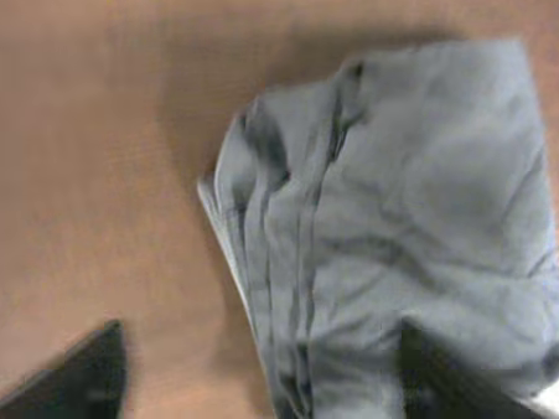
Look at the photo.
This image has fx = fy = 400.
Question: What distance lies between the grey fabric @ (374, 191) and the tips of the gripper in inches? Reply in plain English.
Answer: The distance from the fingertips to the grey fabric is 9.4 in.

